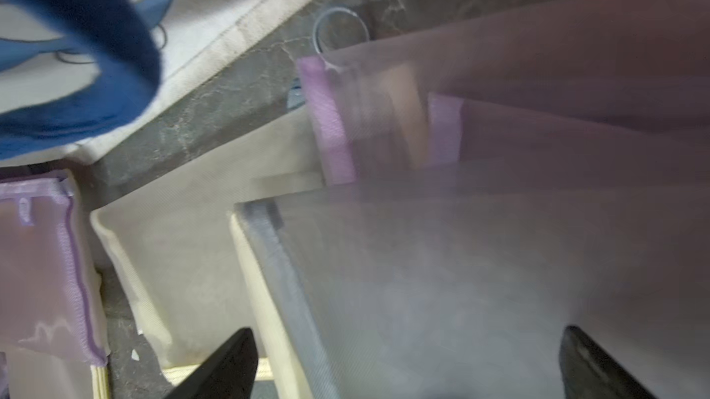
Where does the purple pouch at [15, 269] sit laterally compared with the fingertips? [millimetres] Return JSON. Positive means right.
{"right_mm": -288}
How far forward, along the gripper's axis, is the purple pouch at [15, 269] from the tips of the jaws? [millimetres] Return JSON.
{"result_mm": 123}
